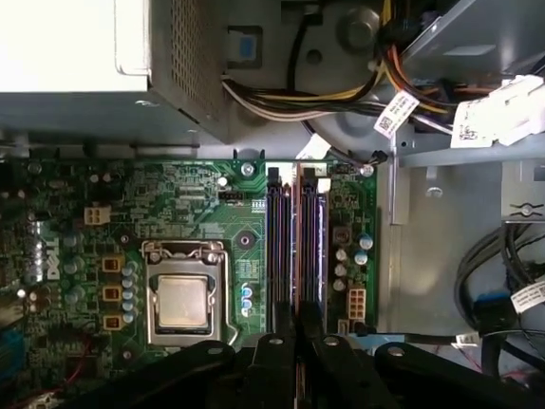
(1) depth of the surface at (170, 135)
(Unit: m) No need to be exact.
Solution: About 0.18 meters from the camera.
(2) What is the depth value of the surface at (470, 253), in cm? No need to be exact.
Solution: Its depth is about 24 centimeters.
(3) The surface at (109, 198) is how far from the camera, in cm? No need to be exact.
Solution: 23 centimeters.
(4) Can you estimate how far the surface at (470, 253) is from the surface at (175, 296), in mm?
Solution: About 191 millimeters apart.
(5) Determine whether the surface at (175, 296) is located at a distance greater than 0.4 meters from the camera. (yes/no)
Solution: No.
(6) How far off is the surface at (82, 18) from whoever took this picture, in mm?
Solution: Estimated at 84 millimeters.
